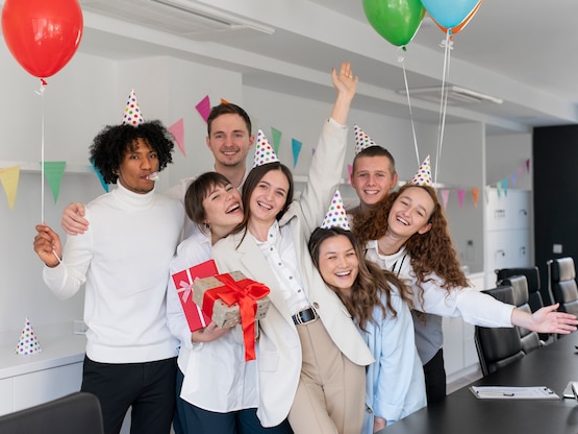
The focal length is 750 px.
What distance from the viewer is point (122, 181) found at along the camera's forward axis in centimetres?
265

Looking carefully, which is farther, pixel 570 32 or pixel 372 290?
pixel 570 32

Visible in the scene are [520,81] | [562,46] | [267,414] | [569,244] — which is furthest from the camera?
[569,244]

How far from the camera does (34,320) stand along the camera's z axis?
351 centimetres

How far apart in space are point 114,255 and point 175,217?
30 cm

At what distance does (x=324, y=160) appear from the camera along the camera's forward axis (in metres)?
2.69

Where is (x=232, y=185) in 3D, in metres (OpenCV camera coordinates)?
(-0.21, -0.12, 2.75)

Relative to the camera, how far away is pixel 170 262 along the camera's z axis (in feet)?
8.81

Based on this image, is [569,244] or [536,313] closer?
[536,313]

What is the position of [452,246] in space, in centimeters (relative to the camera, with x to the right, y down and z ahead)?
(61, 11, 282)

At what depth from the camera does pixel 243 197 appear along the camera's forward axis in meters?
2.58

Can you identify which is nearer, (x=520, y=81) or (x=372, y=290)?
(x=372, y=290)

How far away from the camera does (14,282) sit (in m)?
3.42

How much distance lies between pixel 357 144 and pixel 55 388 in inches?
64.5

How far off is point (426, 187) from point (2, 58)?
1977mm

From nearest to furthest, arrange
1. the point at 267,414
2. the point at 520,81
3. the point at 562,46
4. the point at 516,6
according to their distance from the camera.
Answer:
the point at 267,414 < the point at 516,6 < the point at 562,46 < the point at 520,81

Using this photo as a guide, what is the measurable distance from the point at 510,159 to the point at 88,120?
5899 mm

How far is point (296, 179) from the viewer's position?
15.6 ft

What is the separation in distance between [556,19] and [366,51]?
1129mm

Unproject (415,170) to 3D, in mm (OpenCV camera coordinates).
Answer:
(1178, -433, 7004)

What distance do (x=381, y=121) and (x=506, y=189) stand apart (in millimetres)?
2145

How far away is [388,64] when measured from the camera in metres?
4.51

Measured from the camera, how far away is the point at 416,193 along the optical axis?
109 inches
